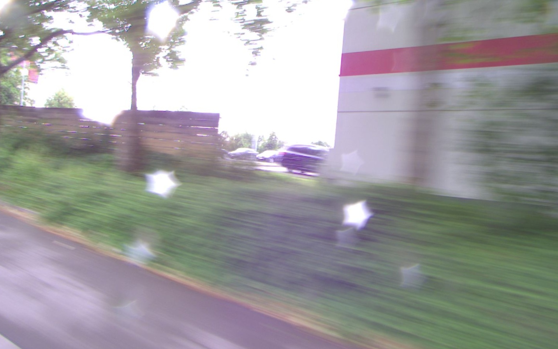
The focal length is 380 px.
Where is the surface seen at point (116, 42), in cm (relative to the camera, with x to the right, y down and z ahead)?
(-151, -119, 360)

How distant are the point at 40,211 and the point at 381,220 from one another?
18.9 ft

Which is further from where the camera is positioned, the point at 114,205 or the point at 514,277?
the point at 114,205

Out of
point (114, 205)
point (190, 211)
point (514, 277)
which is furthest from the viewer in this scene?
point (114, 205)

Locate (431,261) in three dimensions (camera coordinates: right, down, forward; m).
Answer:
(1.50, 0.82, 3.76)

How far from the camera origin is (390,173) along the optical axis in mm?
12685

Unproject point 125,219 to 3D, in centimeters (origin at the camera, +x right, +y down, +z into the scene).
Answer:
(-229, 65, 577)

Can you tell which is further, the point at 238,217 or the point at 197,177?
the point at 197,177

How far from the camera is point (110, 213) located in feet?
19.3

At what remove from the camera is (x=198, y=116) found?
1276 centimetres

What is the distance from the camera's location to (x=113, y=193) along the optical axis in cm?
681

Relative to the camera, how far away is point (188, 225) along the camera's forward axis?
5.20 meters

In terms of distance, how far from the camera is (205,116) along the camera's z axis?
12.6 meters

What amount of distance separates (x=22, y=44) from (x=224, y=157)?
49.8 ft

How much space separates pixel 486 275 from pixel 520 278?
55cm

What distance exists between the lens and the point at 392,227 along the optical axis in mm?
4652

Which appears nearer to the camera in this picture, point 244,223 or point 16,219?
point 244,223

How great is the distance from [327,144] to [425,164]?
837cm

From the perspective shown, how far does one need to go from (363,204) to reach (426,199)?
61.8 inches

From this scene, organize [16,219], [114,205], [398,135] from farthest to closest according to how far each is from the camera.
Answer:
[398,135] > [16,219] > [114,205]

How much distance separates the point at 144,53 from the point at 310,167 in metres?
8.33

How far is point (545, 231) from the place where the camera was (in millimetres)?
5134

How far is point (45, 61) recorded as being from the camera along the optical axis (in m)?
21.4
